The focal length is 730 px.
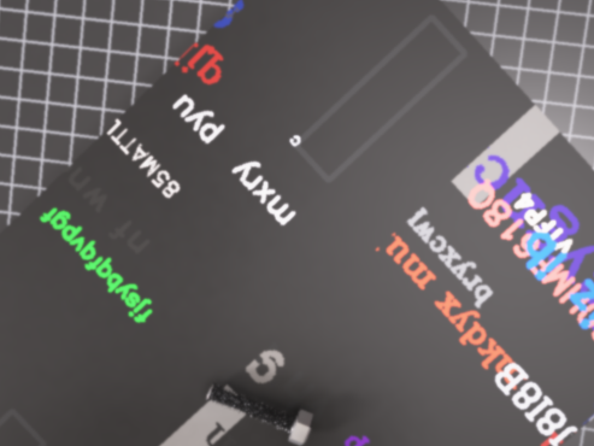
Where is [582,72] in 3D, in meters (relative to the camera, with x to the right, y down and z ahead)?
(0.095, -0.050, 0.243)

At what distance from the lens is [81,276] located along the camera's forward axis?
23.1 centimetres

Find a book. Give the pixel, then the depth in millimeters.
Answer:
(288, 282), 227 millimeters

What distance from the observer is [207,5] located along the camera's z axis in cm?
25.0

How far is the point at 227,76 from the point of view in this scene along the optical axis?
0.224m

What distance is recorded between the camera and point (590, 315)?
0.725ft

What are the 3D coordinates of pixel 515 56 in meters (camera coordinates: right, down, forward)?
(0.073, -0.056, 0.244)

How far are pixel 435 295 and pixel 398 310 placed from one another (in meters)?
0.012

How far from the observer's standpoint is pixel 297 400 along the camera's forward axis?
22.9cm

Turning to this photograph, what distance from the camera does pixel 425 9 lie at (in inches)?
8.62

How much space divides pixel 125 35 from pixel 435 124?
0.111 metres

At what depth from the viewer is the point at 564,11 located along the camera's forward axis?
243 mm

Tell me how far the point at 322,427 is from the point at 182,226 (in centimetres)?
7.7

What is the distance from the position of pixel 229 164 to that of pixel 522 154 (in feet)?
0.292

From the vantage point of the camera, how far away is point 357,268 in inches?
8.86

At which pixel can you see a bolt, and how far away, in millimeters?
(265, 412), 223 millimeters
